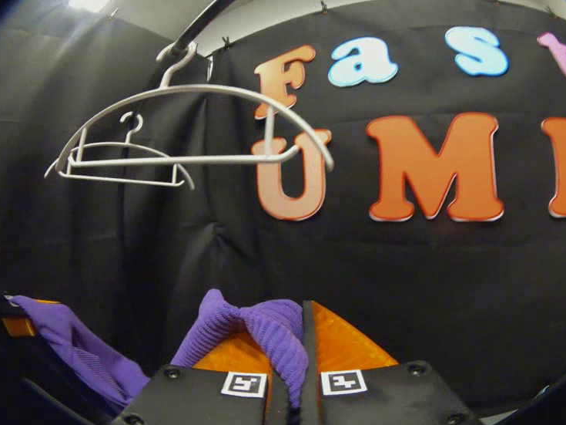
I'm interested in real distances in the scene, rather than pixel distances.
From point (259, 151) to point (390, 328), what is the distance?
897 mm

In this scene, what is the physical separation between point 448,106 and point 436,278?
1.808 ft

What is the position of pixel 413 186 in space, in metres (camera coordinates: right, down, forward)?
(0.355, -0.076, 0.600)

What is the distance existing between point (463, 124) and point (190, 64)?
1.32 m

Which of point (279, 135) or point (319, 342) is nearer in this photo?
point (319, 342)

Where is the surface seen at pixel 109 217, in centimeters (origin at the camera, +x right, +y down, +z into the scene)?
(-62.9, 3.4, 73.7)

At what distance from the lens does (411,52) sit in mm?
563

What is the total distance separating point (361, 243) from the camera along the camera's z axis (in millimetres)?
732

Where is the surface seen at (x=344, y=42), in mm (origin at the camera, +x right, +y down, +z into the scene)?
(230, -728, 709)

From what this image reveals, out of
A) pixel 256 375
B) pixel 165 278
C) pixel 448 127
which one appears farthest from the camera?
pixel 165 278

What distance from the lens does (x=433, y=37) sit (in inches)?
19.98

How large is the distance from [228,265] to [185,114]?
863 mm

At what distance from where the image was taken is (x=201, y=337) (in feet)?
0.33

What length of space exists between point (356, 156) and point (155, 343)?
1162 mm

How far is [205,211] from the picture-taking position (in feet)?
3.81

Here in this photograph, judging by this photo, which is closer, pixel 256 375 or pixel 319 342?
pixel 256 375

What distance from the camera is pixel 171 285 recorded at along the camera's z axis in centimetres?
98.3

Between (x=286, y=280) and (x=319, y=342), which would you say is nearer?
(x=319, y=342)

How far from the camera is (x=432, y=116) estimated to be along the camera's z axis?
21.61 inches

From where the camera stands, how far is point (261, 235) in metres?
1.05

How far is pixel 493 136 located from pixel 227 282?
49.31 inches

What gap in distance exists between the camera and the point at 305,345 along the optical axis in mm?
92

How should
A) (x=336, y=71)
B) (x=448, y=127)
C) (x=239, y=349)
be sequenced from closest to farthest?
(x=239, y=349)
(x=448, y=127)
(x=336, y=71)
